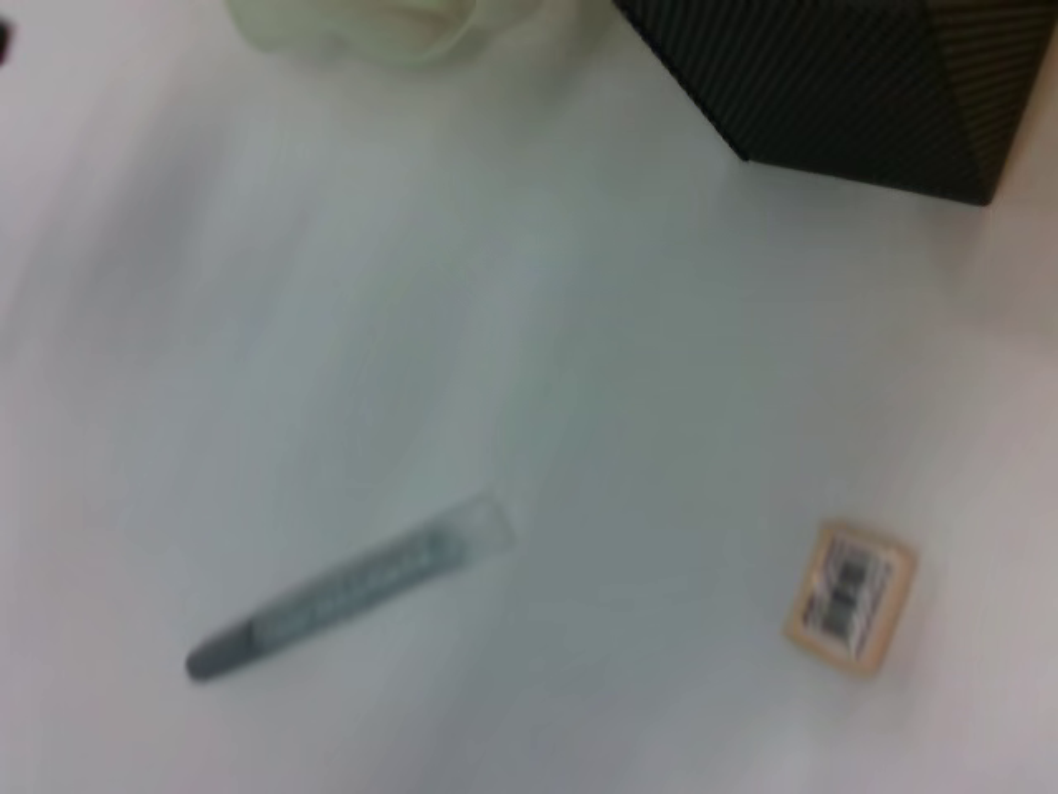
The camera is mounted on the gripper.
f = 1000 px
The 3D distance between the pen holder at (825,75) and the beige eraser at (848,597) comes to 12.2cm.
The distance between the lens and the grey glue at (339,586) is 32.3cm.
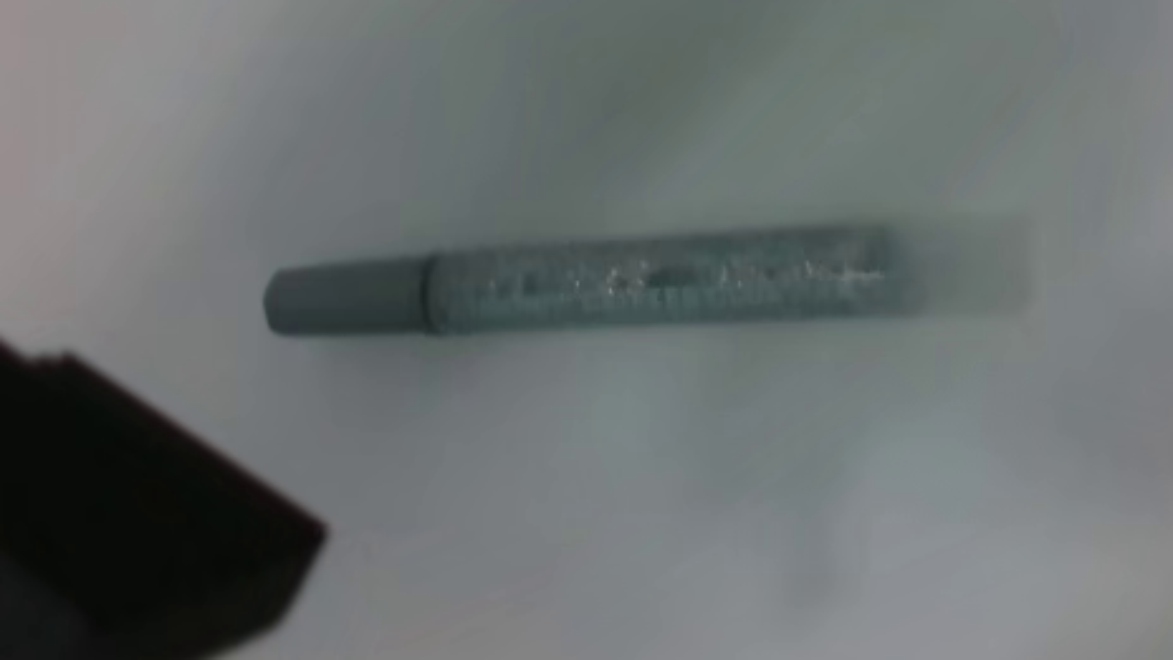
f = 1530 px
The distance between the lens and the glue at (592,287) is 24.5cm.
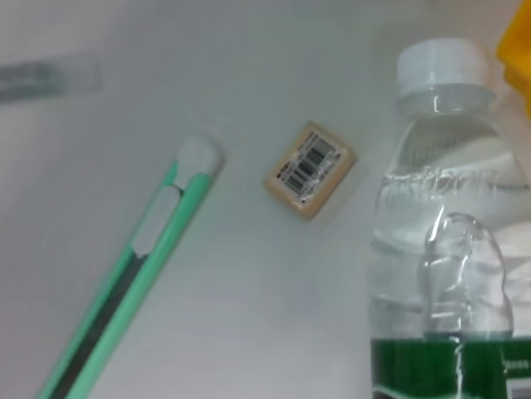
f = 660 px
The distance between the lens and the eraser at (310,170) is 25.1cm.
